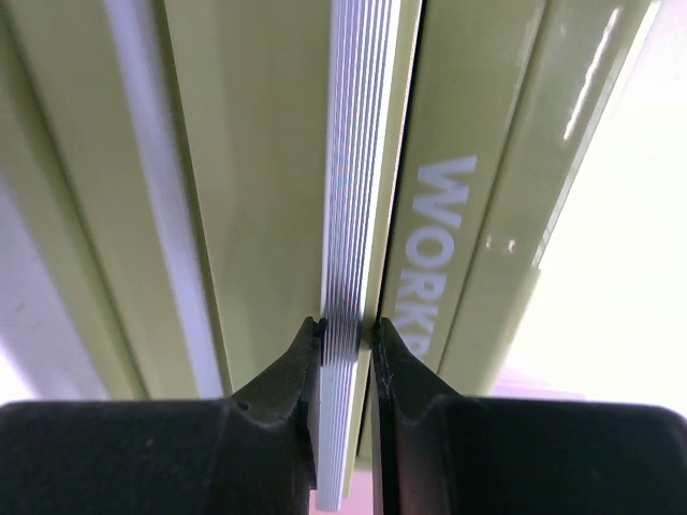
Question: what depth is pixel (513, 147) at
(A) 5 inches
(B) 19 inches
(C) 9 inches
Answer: (A)

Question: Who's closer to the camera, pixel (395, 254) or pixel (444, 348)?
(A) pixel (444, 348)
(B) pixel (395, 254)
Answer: (B)

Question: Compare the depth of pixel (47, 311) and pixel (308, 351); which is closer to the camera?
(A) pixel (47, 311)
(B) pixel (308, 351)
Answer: (B)

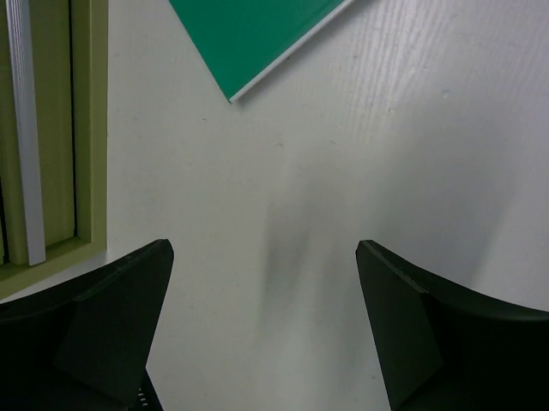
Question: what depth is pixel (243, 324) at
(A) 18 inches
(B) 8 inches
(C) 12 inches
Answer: (C)

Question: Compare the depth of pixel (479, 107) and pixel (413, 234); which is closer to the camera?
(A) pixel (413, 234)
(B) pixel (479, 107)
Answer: (B)

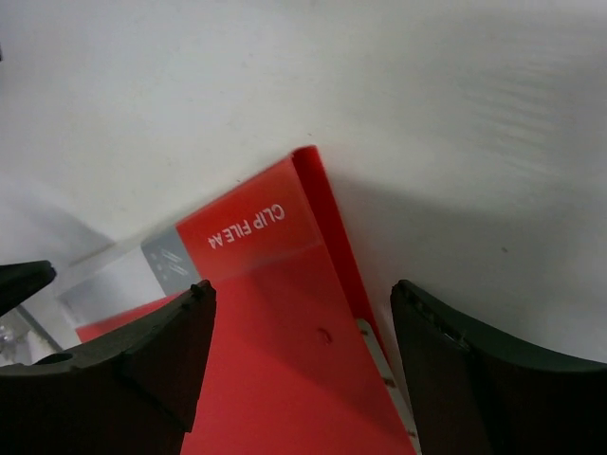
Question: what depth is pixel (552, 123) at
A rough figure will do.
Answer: 4 inches.

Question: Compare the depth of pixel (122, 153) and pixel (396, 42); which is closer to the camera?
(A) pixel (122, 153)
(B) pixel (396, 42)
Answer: (B)

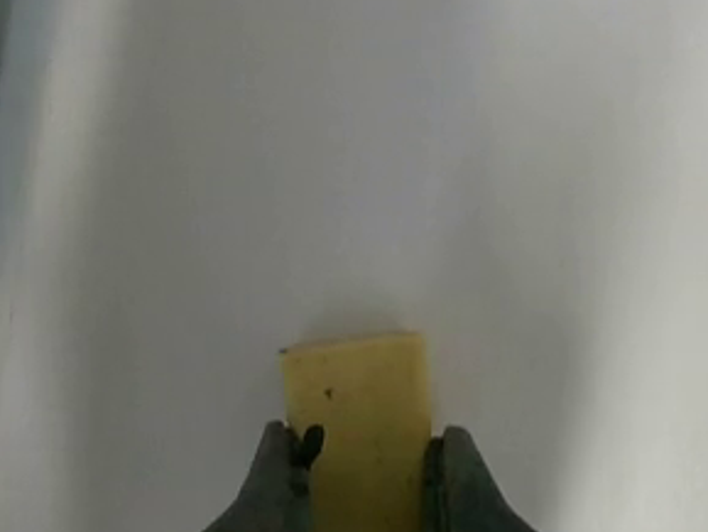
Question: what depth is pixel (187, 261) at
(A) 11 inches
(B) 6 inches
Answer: (B)

